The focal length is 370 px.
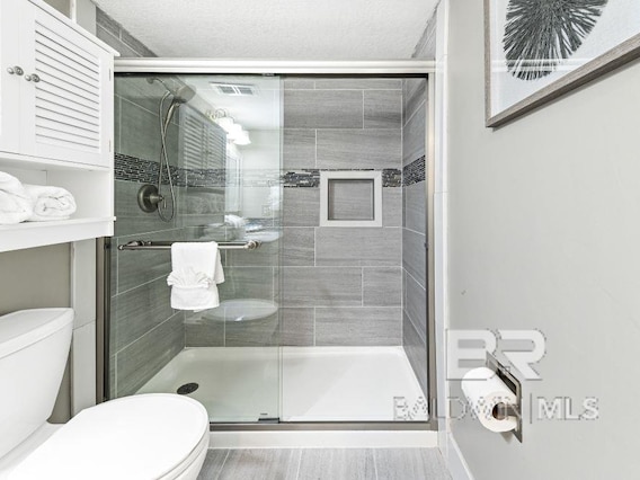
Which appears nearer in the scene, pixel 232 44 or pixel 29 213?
pixel 29 213

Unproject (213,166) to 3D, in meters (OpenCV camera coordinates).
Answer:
(-0.53, -0.37, 1.83)

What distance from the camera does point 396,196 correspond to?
9.14ft

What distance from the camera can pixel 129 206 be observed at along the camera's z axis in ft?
6.04

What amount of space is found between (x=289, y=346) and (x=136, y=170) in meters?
1.66

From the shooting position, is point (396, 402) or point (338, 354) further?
point (338, 354)

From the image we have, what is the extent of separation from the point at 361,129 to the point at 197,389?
6.68ft

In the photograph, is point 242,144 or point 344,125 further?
point 344,125

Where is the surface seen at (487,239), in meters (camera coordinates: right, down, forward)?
(0.55, 0.00, 1.22)

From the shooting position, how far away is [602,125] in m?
0.69

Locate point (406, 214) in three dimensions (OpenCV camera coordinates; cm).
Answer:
(61, -18, 265)

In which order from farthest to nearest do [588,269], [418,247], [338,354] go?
[338,354], [418,247], [588,269]

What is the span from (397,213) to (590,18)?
83.4 inches

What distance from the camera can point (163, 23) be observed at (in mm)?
1926

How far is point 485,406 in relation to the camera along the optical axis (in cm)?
102

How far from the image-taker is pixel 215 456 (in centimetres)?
175

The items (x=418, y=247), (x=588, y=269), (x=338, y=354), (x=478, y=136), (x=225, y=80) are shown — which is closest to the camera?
(x=588, y=269)

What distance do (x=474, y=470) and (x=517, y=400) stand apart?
52 cm

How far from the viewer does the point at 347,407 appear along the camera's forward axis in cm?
204

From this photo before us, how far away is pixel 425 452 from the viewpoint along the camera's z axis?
5.81 ft

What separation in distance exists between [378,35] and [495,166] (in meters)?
1.29

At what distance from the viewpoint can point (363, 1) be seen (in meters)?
1.71

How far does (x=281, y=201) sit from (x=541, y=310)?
50.6 inches
